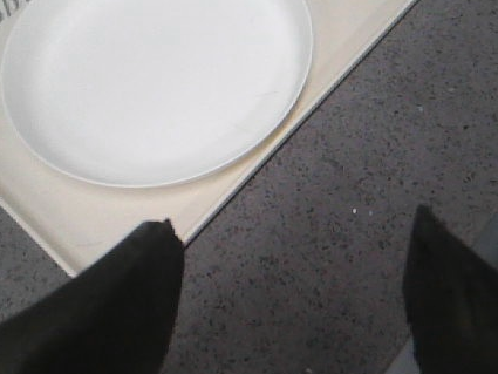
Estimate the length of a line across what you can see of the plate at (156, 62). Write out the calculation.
Physical size ≈ 18.2 cm
Opposite edges: (2, 72), (311, 47)
Apparent size = √((311 − 2)² + (72 − 47)²) = 310 px
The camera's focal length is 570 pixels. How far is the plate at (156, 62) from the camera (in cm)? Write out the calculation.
Depth = focal length × physical size / apparent size = 570 × 18.2 / 310 = 33.5 cm
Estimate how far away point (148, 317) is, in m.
0.100
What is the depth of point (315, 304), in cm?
28.4
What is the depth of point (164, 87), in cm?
34.7
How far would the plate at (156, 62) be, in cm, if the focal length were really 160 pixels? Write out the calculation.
Depth = focal length × physical size / apparent size = 160 × 18.2 / 310 = 9.4 cm
